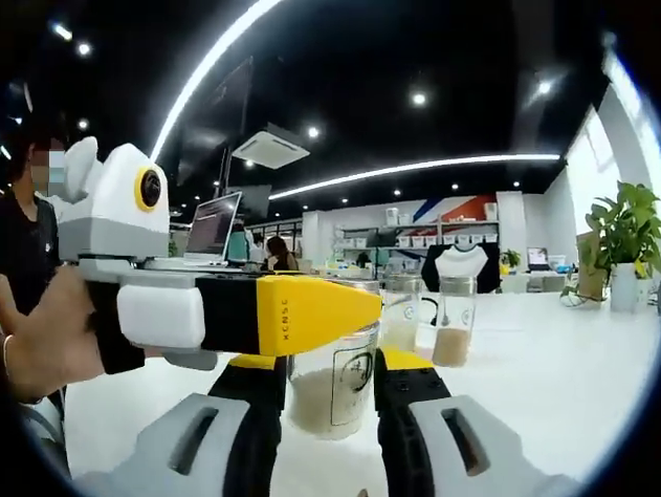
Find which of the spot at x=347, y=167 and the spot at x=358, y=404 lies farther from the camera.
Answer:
the spot at x=347, y=167
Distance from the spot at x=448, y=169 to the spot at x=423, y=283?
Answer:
3.98 m
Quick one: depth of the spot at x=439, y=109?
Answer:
2.32 m
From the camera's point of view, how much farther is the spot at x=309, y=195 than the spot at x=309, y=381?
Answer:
5.71 m
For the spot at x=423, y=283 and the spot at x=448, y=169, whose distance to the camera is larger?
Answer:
the spot at x=448, y=169
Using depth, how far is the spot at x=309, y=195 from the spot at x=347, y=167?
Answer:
1.72 m
